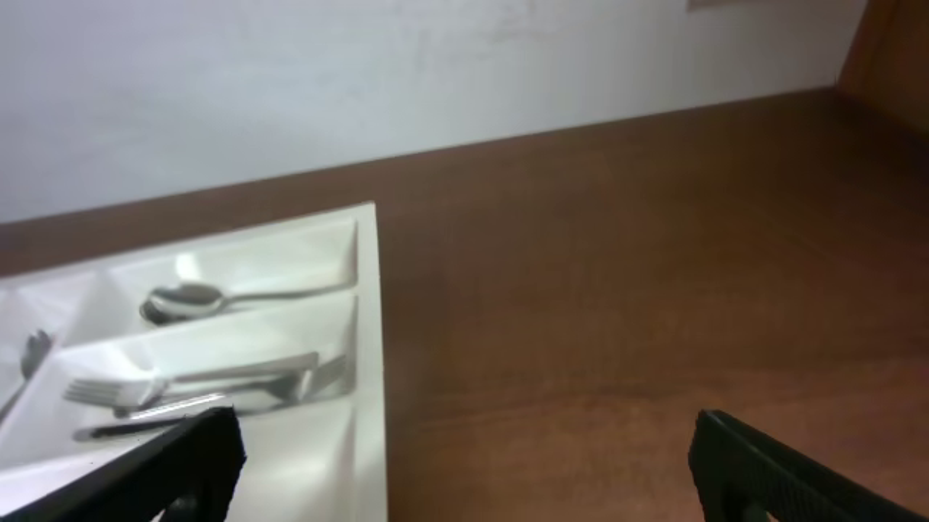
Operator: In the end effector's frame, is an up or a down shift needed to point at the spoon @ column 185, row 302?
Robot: down
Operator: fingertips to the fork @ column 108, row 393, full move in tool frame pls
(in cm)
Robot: left by 28.7 cm, down by 18.5 cm and forward by 22.5 cm
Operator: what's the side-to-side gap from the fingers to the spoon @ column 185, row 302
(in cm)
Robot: left by 25.7 cm
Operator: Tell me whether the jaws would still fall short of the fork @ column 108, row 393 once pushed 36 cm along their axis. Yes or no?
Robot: no
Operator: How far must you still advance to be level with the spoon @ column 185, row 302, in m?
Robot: roughly 0.303 m
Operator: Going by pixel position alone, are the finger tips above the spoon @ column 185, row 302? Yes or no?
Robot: no
